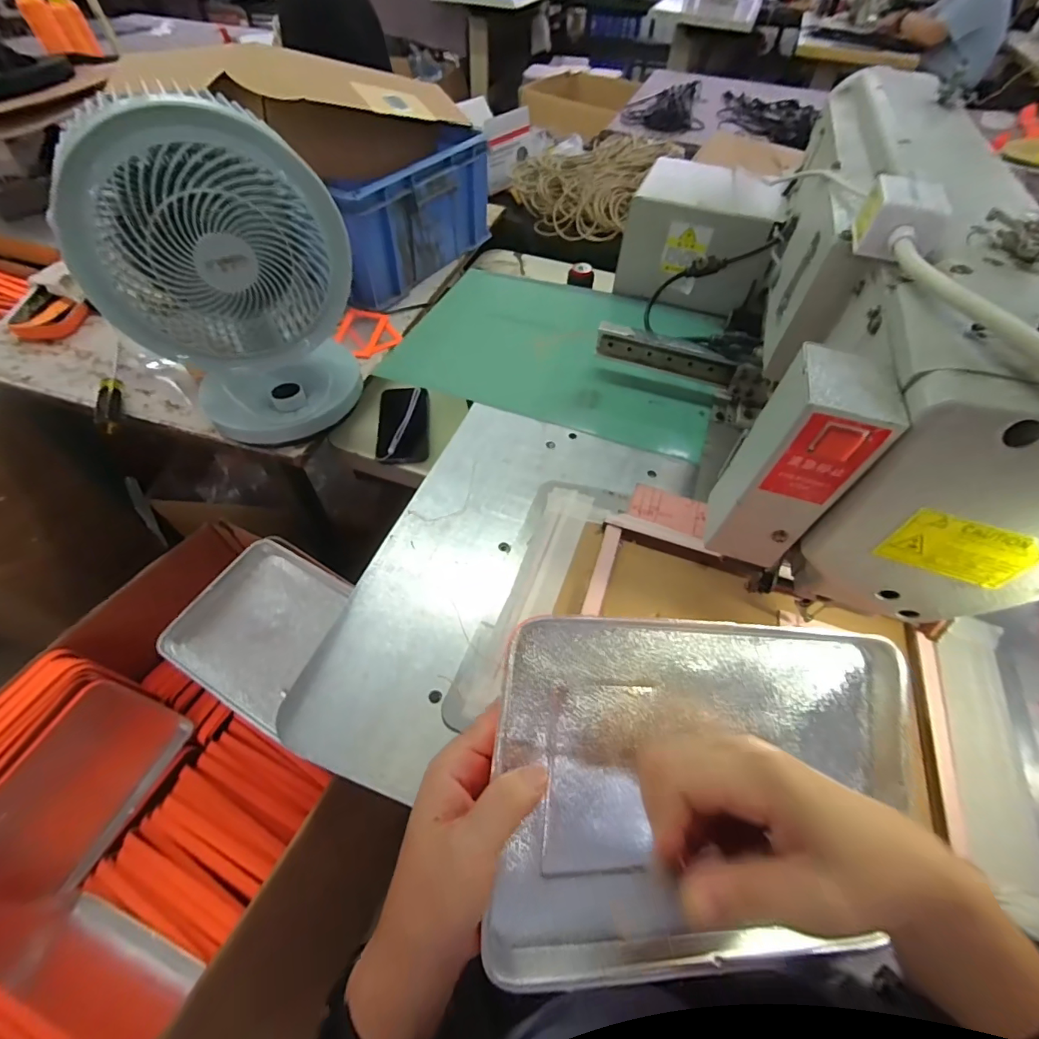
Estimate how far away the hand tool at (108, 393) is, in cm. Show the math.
Edge pixels: (119, 340), (105, 433)
True size across the view ≈ 12.5 cm
Size in the image = √((119 - 105)² + (433 - 340)²) = 94 px
Focal length ≈ 460 px
Depth = focal length × true size / size in the image = 460 × 12.5 / 94 = 61.2 cm
